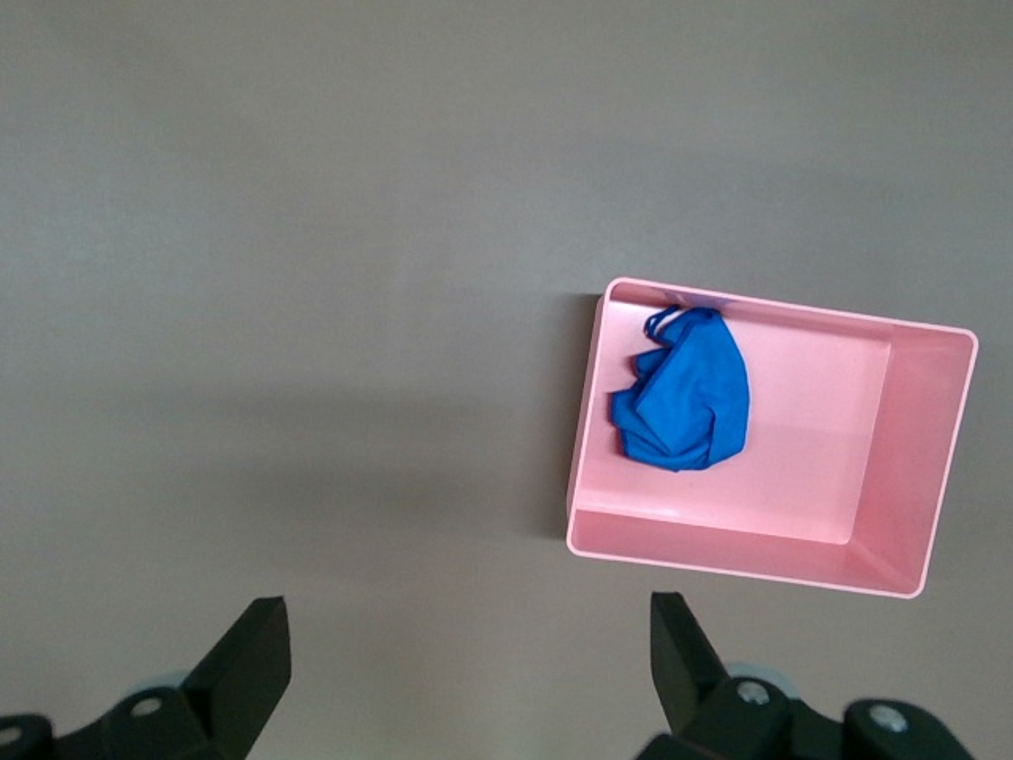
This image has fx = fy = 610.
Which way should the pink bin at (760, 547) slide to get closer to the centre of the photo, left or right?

left

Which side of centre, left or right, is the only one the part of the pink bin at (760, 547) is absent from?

left

